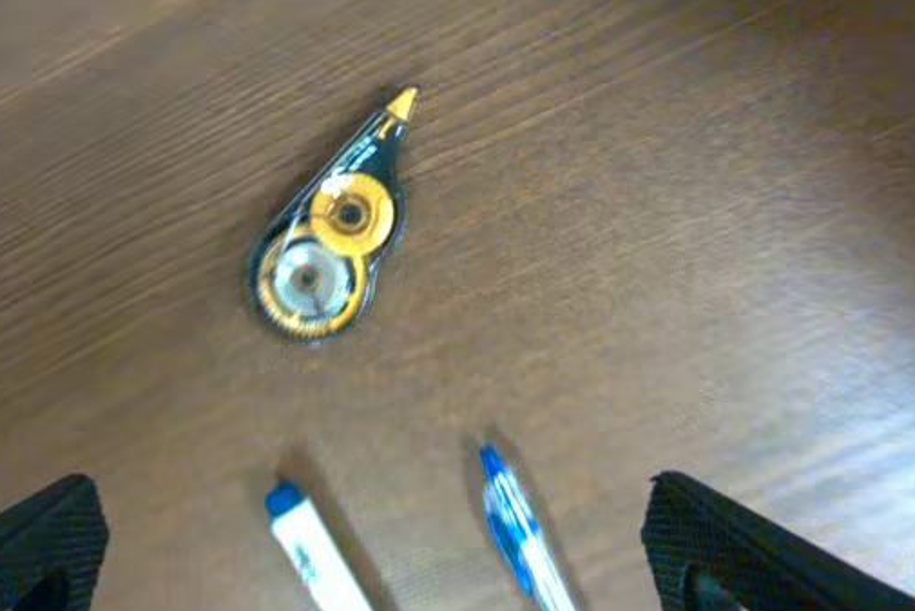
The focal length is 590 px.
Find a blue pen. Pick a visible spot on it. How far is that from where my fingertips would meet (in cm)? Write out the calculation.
Where the fingertips would meet: pixel (375, 503), depth ~ 9.5 cm
Blue pen: pixel (515, 528), depth ~ 20.2 cm
Ahead = object depth - fingertip depth = 20.2 - 9.5 = 10.7 cm
Right of the fingertips ~ 4.7 cm
Down from the fingertips ~ 4.7 cm
Total distance = sqrt(ahead**2 + right**2 + down**2) = sqrt(10.7**2 + 4.7**2 + 4.7**2) = 12.6 cm
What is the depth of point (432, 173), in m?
0.211
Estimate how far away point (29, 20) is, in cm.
23.8
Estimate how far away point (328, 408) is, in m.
0.221
